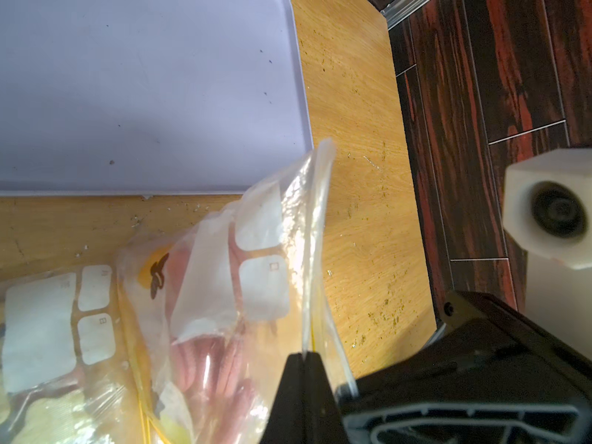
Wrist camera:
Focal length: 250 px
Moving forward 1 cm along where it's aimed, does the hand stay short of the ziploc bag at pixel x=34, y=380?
Yep.
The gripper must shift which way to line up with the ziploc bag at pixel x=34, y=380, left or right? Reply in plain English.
Left, no doubt.
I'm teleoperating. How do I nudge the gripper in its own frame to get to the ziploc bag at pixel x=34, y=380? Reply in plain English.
It's 14.7 cm left, 4.6 cm down and 2.5 cm forward in the gripper's frame.
